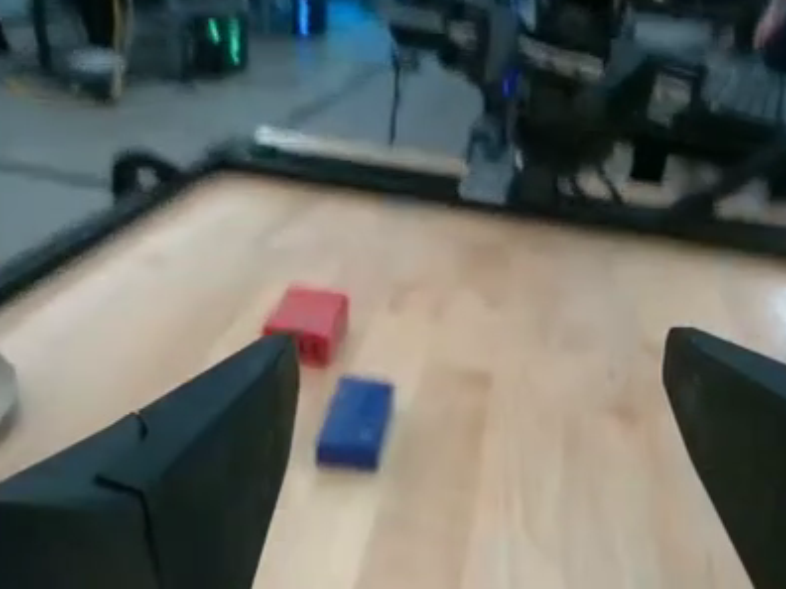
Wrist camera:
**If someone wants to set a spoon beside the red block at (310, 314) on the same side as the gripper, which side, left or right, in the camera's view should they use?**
right

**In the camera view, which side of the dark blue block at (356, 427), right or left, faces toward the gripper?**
right

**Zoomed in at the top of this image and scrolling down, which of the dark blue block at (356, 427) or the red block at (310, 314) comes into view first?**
the red block

